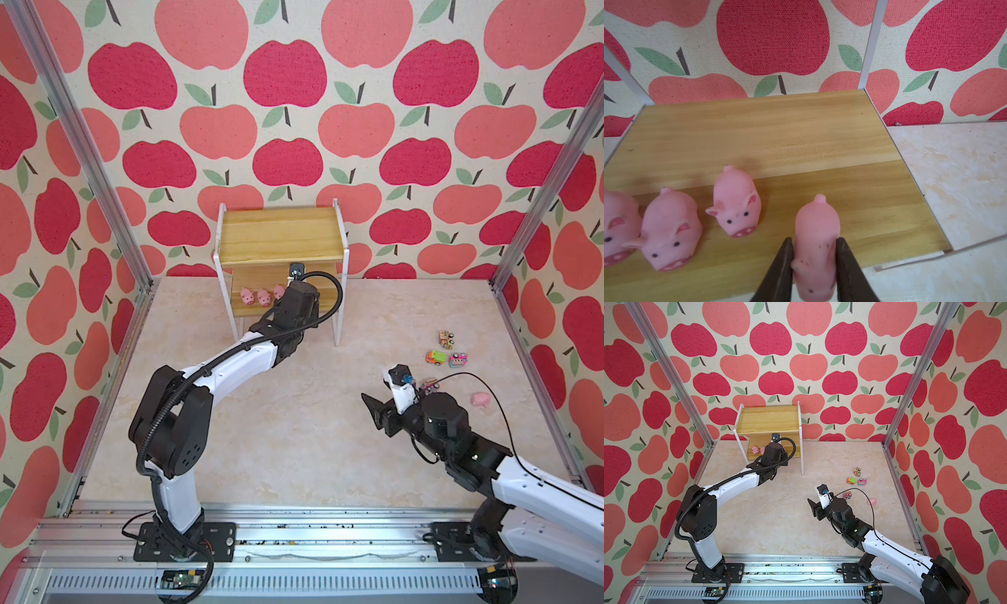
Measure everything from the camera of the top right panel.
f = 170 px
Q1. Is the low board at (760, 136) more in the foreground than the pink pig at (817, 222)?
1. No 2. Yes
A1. 1. No

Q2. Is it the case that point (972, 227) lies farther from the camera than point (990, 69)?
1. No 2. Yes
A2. 1. No

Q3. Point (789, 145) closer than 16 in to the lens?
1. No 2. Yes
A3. 2. Yes

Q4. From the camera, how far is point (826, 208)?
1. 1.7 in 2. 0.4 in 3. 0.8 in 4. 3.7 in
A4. 4. 3.7 in

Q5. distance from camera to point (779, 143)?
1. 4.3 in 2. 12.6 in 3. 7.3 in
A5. 3. 7.3 in

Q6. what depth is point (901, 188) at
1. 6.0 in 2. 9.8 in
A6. 1. 6.0 in

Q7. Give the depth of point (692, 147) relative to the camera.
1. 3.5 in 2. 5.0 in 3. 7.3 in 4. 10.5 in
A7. 3. 7.3 in

